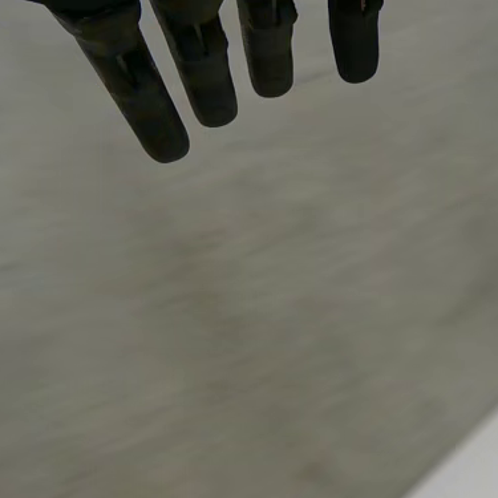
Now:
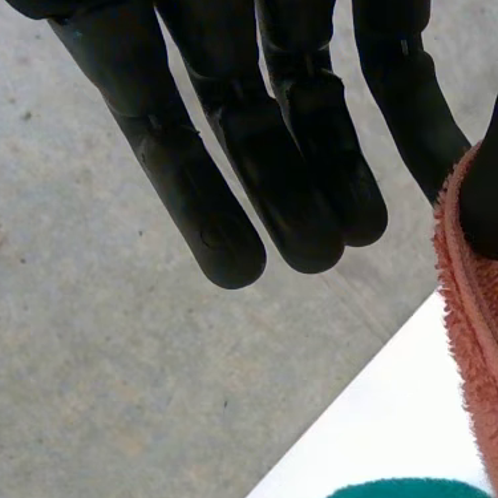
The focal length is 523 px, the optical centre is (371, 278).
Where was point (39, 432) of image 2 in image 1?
out of view
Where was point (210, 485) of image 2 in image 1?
out of view
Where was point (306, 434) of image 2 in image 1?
out of view
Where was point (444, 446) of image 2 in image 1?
out of view
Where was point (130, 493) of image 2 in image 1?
out of view
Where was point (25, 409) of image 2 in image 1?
out of view
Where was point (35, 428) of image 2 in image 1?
out of view
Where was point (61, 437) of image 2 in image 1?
out of view
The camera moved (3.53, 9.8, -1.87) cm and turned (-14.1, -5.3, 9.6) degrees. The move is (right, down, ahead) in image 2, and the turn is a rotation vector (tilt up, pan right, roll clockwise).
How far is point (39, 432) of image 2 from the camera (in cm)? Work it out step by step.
Match in image 1: out of view, so can't triangulate
Depth ≈ 56.8 cm
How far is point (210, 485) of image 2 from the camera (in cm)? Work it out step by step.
Match in image 1: out of view, so can't triangulate
Depth ≈ 63.1 cm
